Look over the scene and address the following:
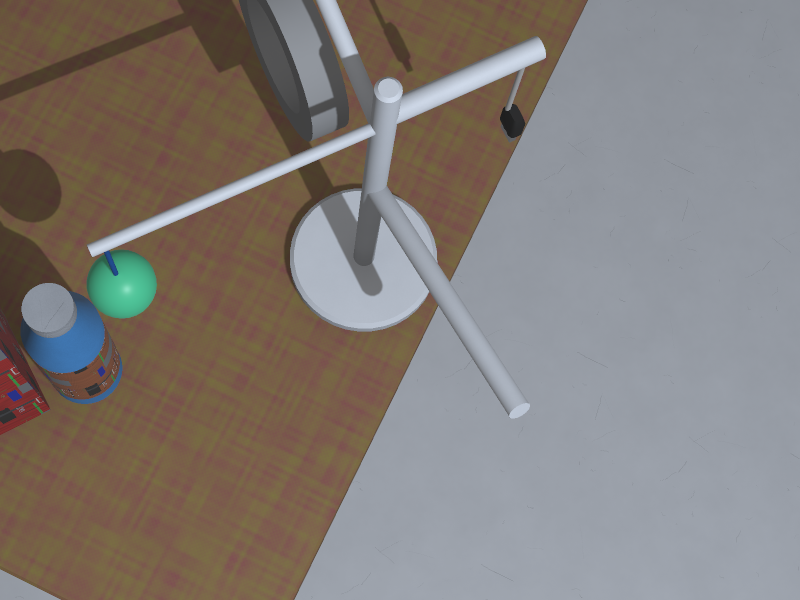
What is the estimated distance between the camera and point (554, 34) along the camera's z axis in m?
1.051

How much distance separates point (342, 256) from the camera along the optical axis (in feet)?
3.197

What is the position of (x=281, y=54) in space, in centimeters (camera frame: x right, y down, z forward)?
(-7.5, -15.5, 87.1)

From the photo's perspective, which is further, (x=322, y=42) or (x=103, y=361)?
(x=103, y=361)

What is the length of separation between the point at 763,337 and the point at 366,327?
1020mm

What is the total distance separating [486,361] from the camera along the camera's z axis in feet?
2.497

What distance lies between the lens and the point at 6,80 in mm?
1009

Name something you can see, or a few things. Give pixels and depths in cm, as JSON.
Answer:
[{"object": "plug", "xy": [512, 122], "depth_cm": 83.0}]

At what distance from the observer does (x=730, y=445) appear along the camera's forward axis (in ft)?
5.909

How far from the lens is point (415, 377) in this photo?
1.797 meters

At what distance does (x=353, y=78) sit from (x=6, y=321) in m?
0.338

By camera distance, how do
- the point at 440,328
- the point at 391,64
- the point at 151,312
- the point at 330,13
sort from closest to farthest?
the point at 330,13 < the point at 151,312 < the point at 391,64 < the point at 440,328

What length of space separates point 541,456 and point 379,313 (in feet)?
2.821

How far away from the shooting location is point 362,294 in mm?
967

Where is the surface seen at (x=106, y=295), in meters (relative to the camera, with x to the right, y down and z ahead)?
(-0.164, -0.003, 0.769)

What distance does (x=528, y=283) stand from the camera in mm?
1844

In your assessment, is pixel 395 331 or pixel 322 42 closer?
pixel 322 42

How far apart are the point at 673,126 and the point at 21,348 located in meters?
1.197
